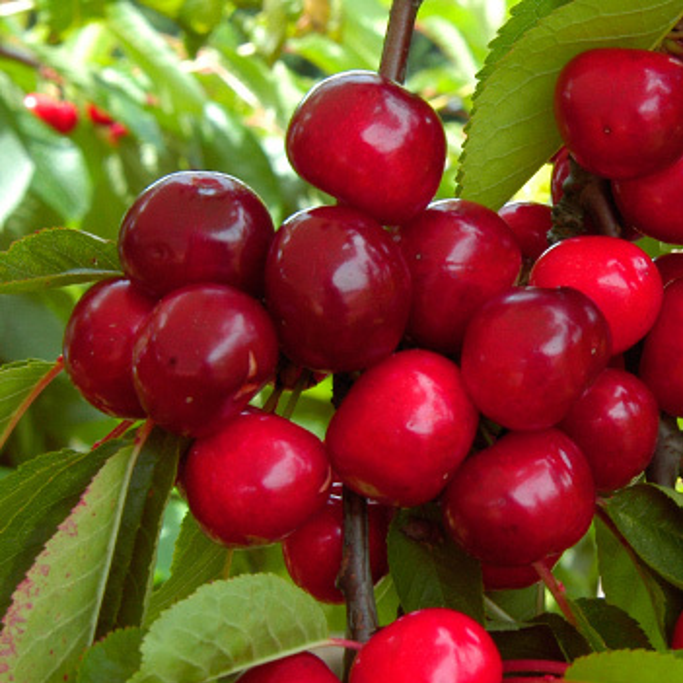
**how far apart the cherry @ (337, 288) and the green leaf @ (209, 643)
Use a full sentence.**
The segment joining the cherry @ (337, 288) and the green leaf @ (209, 643) has a length of 2.1 inches.

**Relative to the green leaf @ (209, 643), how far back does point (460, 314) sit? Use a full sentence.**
The depth gap between the green leaf @ (209, 643) and the farther point (460, 314) is 1.4 inches.

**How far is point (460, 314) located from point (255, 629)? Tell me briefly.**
As the crow flies, point (460, 314) to point (255, 629) is 2.4 inches.

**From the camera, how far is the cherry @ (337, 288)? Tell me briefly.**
The cherry @ (337, 288) is at a depth of 9.6 inches.

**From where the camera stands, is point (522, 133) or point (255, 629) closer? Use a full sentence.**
In this photo, of point (522, 133) and point (255, 629), the one closer to the camera is point (255, 629).

